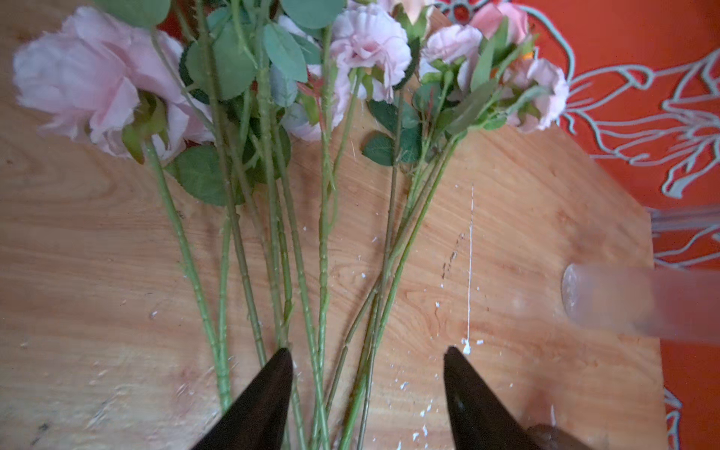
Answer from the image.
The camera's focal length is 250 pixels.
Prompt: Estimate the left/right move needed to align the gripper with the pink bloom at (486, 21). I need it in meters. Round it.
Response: 0.13 meters to the right

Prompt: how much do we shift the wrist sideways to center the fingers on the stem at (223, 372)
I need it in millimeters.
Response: 85 millimeters to the left

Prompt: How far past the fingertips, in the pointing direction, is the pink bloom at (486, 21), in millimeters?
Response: 260 millimeters

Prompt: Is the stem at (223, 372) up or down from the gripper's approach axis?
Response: down

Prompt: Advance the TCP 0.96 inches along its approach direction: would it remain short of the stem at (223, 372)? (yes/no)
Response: yes

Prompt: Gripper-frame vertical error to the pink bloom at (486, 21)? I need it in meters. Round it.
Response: 0.14 meters up

